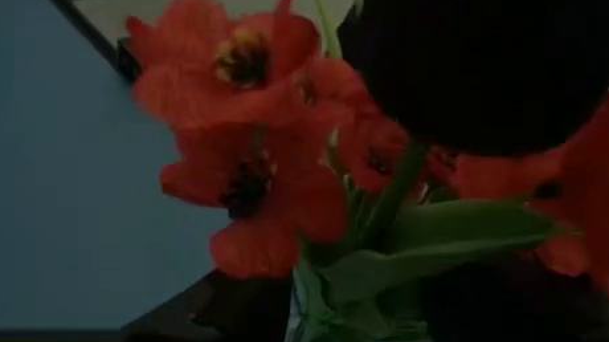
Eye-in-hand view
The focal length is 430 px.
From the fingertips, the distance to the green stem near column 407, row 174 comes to 3.4 cm.
